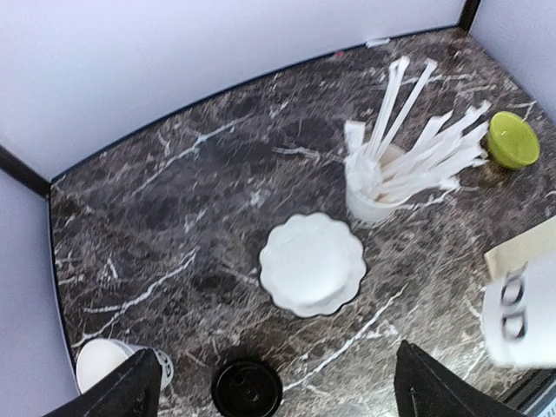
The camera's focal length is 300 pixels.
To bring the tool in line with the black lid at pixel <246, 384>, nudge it left.
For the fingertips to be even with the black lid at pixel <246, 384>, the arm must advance 156 mm.
